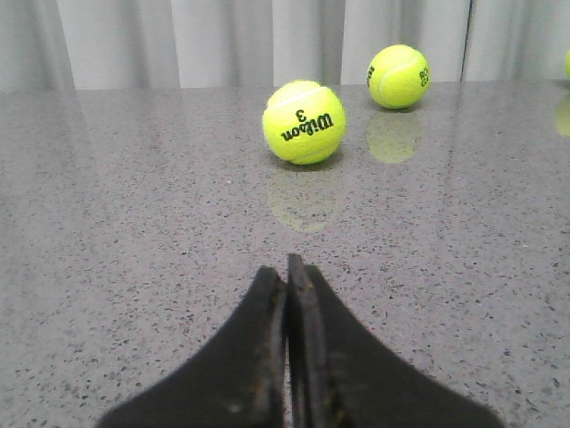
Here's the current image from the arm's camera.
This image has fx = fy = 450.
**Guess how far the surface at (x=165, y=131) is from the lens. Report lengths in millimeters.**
Relative to the camera, the surface at (x=165, y=131) sits at a depth of 501 mm.

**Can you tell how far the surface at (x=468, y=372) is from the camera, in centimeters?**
Seen from the camera, the surface at (x=468, y=372) lies at a depth of 19.1 cm.

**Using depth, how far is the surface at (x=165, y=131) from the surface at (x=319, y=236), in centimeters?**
The distance from the surface at (x=165, y=131) to the surface at (x=319, y=236) is 28.3 cm.

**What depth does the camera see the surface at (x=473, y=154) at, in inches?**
The camera sees the surface at (x=473, y=154) at a depth of 15.4 in.

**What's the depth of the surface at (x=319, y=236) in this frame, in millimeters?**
Looking through the camera, the surface at (x=319, y=236) is about 289 mm away.

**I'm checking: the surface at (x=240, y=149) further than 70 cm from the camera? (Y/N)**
N

